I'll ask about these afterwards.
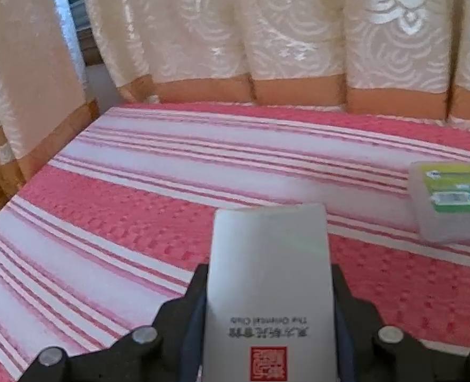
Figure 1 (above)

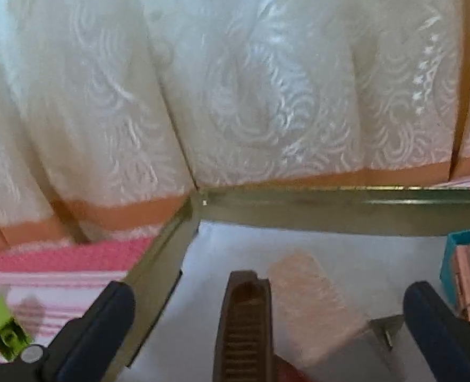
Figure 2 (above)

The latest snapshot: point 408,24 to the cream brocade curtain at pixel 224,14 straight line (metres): 0.155
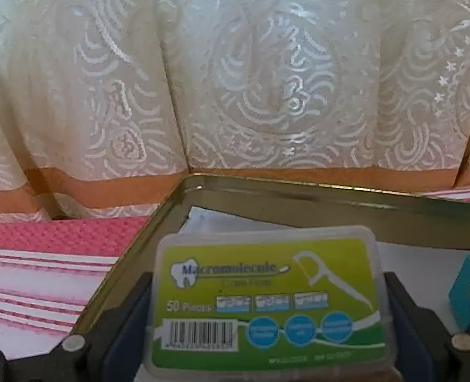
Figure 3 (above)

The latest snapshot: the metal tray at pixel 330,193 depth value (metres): 0.217
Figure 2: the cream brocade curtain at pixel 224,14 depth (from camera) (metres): 0.220
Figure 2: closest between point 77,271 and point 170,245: point 170,245
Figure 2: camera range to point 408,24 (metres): 0.221
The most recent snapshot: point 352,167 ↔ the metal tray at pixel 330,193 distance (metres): 0.062
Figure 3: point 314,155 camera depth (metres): 0.255
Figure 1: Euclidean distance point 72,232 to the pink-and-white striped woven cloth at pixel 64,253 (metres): 0.021
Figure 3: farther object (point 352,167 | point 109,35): point 352,167
